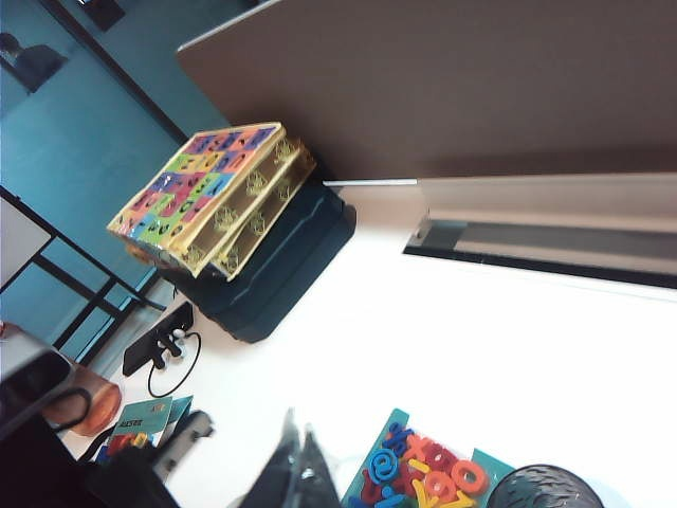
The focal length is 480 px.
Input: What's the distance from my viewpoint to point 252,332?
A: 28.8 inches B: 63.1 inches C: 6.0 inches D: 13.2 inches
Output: A
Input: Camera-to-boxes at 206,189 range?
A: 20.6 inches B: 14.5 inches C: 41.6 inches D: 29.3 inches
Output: D
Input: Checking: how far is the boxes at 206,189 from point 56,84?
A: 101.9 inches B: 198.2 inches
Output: A
